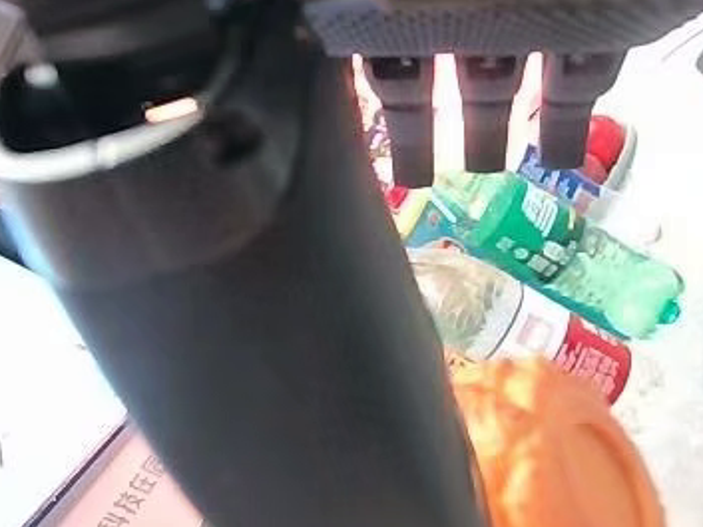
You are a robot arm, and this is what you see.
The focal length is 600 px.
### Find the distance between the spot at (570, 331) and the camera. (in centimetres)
37.3 cm.

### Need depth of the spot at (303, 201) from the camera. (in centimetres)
5.7 cm.

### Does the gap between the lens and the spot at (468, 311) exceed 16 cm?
Yes.

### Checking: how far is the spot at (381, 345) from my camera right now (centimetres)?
6.8 cm.

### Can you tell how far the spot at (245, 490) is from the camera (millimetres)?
69 mm.

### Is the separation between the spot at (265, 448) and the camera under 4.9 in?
Yes.

